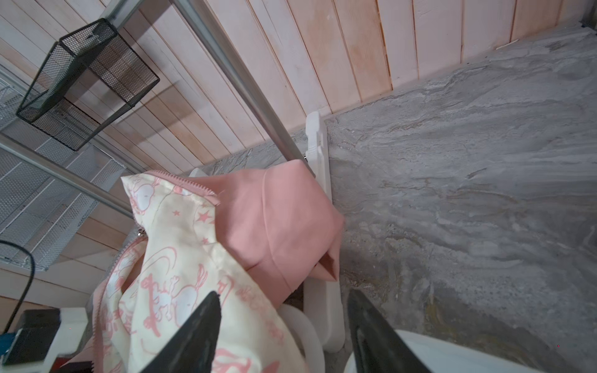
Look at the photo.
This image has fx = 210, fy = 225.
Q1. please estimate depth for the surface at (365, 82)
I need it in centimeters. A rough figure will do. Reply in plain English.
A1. Maybe 45 cm.

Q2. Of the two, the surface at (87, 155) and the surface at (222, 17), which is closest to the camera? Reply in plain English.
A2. Going with the surface at (222, 17).

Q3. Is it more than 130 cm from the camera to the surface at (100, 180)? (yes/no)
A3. no

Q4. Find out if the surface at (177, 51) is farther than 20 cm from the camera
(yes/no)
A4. yes

